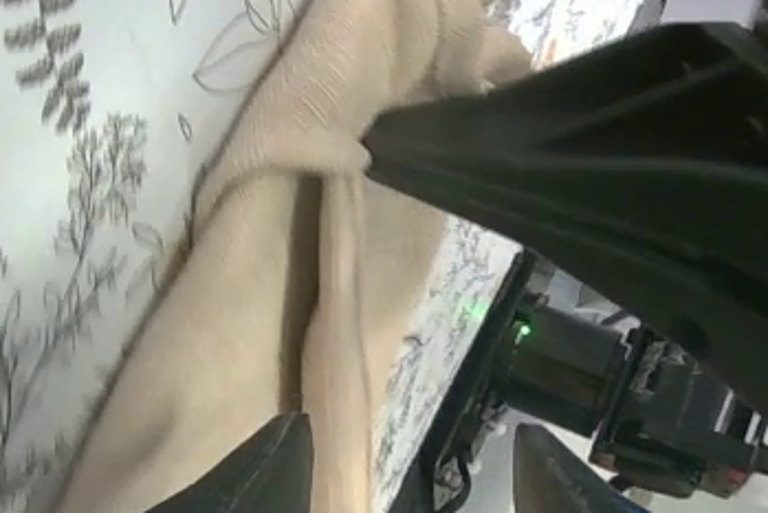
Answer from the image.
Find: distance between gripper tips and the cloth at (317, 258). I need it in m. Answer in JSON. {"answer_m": 0.050}
